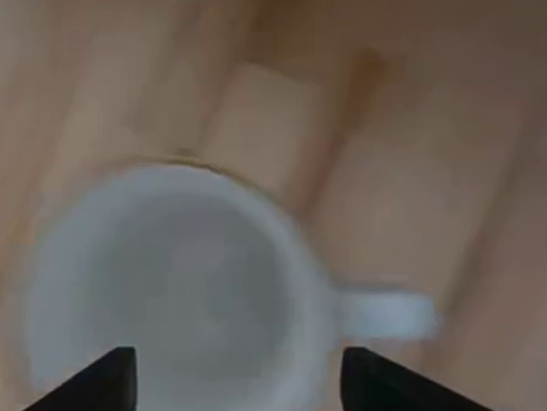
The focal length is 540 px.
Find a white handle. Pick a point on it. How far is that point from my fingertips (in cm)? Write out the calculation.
Where the fingertips would meet: at (248, 377), depth ≈ 11.0 cm
White handle: at (391, 313), depth ≈ 25.3 cm
Forward = object depth − fingertip depth = 25.3 − 11.0 = 14.3 cm
Right of the fingertips ≈ 8.1 cm
Down from the fingertips ≈ -0.5 cm
Distance = √(forward² + right² + down²) = √(14.3² + 8.1² + (-0.5)²) = 16.4 cm
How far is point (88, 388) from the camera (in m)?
0.084
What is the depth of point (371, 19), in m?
0.246
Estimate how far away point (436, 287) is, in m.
0.250
